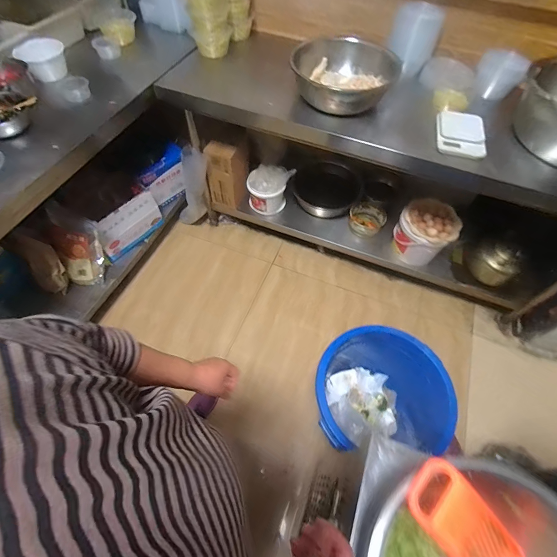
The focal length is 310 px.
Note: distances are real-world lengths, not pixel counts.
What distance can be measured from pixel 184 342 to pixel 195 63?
4.190 feet

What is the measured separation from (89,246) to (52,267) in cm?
18.7

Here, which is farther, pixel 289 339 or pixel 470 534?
pixel 289 339

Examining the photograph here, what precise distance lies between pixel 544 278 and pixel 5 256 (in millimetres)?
2313

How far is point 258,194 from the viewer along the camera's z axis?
162.7cm

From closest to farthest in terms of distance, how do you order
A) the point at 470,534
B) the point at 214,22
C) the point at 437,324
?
the point at 470,534 < the point at 214,22 < the point at 437,324

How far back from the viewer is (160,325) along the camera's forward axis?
161.1 centimetres

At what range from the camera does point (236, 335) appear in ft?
5.160

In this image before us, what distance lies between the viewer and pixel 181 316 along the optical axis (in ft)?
5.385

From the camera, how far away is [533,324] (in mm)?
1450

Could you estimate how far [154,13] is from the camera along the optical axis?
4.818 feet

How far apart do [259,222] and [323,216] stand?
0.368 meters

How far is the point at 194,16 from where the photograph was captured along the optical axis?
1.226m

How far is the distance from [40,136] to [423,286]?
1.851m

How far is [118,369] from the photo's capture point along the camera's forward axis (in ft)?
1.329

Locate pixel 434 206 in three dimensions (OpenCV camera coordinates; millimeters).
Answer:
(755, -349, 1509)

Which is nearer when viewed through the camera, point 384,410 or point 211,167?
point 384,410

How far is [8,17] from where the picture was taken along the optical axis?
1.169 m

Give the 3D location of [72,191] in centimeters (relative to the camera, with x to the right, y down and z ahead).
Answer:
(-90.5, -37.9, 136.7)

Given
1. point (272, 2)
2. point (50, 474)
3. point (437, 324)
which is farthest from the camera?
point (437, 324)

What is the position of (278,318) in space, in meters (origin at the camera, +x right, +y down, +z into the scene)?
(0.001, 0.208, 1.635)

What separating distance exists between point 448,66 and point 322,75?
50.2cm

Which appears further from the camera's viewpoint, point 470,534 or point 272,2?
point 272,2
